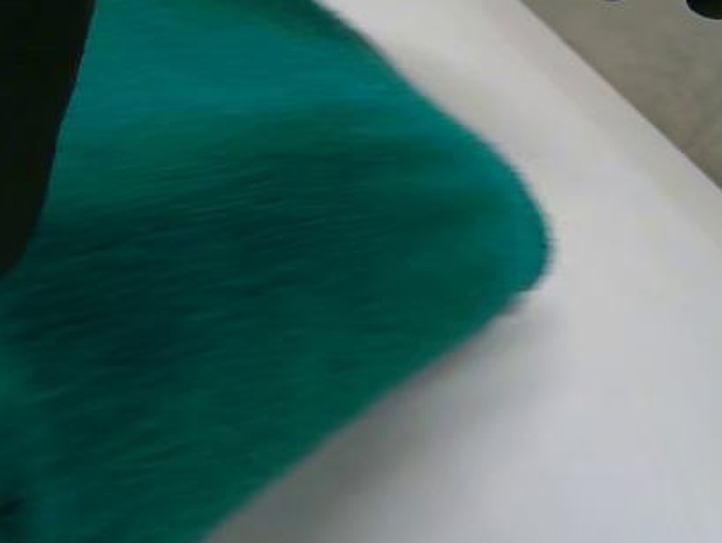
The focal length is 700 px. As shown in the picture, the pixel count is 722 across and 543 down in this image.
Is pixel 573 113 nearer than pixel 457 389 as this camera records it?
No

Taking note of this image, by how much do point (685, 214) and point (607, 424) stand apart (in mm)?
302

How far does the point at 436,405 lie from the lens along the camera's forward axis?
0.221 metres

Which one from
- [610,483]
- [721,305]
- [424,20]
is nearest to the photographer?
[610,483]

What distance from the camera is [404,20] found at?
1.555ft

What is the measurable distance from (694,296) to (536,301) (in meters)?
0.156

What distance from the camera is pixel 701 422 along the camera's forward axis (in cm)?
29.4

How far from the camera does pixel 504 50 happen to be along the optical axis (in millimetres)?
554

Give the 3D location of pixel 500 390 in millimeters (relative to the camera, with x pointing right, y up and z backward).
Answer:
(48, -41, -241)

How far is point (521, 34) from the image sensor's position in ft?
2.087

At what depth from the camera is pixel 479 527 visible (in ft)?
0.642

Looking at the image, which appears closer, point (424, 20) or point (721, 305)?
point (721, 305)

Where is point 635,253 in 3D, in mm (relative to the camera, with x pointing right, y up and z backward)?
(155, 10, -390)

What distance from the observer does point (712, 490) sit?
26.3cm

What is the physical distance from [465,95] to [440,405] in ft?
0.854

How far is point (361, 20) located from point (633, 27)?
14.96 inches

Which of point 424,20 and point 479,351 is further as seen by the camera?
point 424,20

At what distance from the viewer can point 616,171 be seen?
483 mm

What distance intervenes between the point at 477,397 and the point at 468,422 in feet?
0.041

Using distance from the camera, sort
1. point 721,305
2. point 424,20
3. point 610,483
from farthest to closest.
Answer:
point 424,20 → point 721,305 → point 610,483

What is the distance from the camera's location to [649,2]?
66.4 centimetres

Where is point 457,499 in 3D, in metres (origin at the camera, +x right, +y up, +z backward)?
(0.027, -0.064, -0.199)

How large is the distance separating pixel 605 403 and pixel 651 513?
1.76 inches
